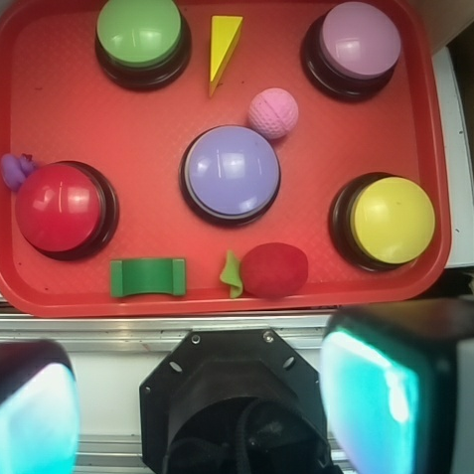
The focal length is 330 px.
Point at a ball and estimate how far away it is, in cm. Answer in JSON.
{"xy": [274, 106], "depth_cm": 26.2}
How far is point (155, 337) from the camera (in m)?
0.282
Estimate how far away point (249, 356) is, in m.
0.256
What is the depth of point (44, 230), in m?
0.250
